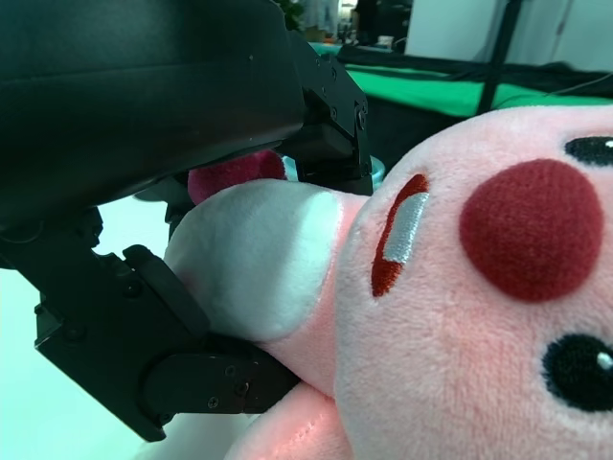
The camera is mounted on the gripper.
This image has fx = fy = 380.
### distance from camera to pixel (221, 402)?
0.092 m.

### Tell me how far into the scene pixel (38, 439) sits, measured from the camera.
0.182 m.

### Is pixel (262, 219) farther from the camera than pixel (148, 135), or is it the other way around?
Pixel (262, 219).

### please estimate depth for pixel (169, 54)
0.064 m.

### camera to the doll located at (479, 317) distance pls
0.064 m.

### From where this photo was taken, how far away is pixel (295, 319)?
0.090 m.

